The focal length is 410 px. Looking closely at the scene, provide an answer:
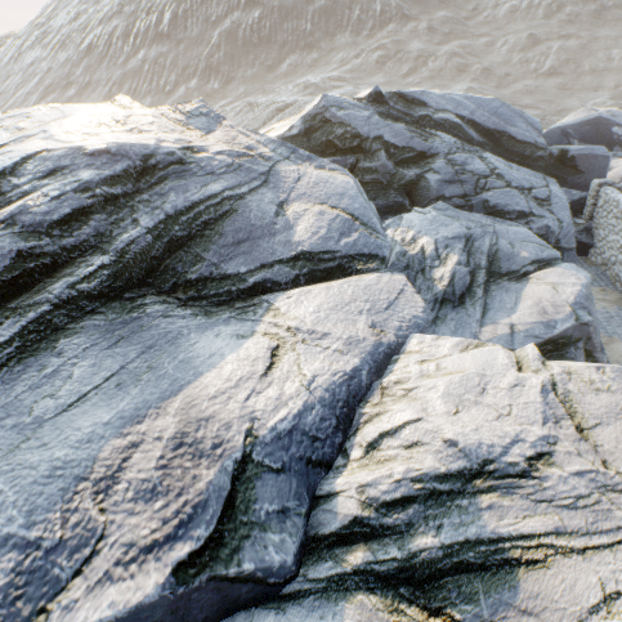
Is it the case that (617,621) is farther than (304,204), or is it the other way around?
(304,204)

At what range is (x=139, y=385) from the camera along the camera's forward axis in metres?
6.36

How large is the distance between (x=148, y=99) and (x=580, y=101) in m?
65.6

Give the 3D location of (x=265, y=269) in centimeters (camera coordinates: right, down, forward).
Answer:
(-106, -97, 942)

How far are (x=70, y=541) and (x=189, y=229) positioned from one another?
694cm

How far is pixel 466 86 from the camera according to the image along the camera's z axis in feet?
169

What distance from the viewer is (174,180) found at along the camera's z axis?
1030cm

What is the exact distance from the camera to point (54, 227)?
799cm

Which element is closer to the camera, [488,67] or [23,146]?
[23,146]

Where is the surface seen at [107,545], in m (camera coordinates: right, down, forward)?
(-2.21, 2.52, 4.46)

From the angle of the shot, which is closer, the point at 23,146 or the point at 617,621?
the point at 617,621

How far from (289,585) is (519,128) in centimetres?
2221

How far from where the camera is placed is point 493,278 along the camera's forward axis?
12158 mm

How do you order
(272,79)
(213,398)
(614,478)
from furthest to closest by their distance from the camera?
1. (272,79)
2. (213,398)
3. (614,478)

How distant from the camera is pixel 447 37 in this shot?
68643 mm

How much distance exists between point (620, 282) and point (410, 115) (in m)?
11.2

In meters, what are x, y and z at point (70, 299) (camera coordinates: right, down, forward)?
(-4.57, -0.23, 7.57)

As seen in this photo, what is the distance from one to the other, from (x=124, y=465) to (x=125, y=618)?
64.4 inches

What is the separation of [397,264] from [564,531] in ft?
28.0

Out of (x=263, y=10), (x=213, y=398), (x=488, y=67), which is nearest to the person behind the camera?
(x=213, y=398)

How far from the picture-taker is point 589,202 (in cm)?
1907

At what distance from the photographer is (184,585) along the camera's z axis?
4306mm

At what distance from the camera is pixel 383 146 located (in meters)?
17.3
